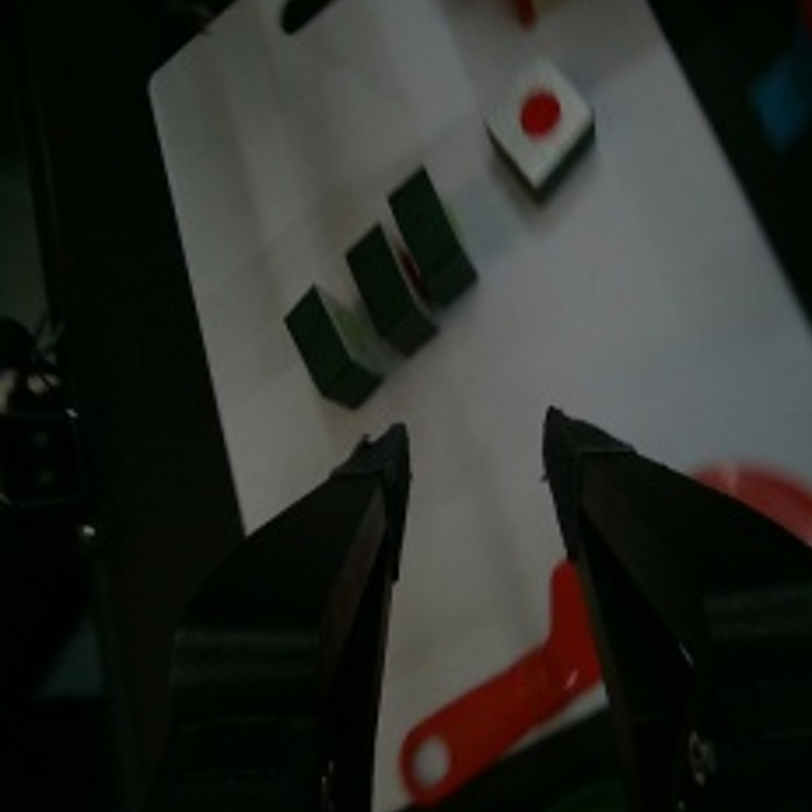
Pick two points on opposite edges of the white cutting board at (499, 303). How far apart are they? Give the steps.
Actual span: about 27.2 cm
Opposite edges: (229, 438), (736, 185)
Span in the image = sqrt((736 - 229)^2 + (438 - 185)^2) = 567 px
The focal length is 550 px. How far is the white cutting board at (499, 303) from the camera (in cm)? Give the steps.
Depth = focal length * actual span / span in the image = 550 * 27.2 / 567 = 26.4 cm
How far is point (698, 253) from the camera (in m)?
0.243
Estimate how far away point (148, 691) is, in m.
0.296
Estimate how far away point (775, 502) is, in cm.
21.9
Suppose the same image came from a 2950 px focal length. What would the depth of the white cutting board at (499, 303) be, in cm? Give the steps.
Depth = focal length * actual span / span in the image = 2950 * 27.2 / 567 = 141.5 cm
